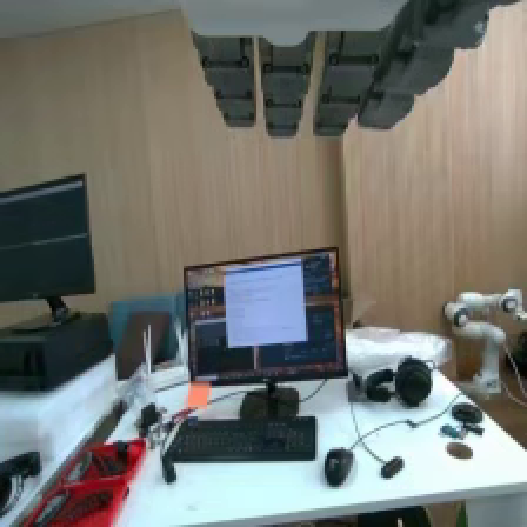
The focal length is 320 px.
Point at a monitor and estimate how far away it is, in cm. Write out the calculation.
Position in the image: (267, 318)
Opposite edges: (188, 330), (343, 317)
Size in the image = sqrt((343 - 188)**2 + (330 - 317)**2) = 156 px
Real size ~ 53.0 cm
Distance = focal length * real size / size in the image = 320 * 53.0 / 156 = 108.7 cm
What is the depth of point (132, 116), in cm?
272.3
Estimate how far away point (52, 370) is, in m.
1.073
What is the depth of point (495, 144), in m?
2.527
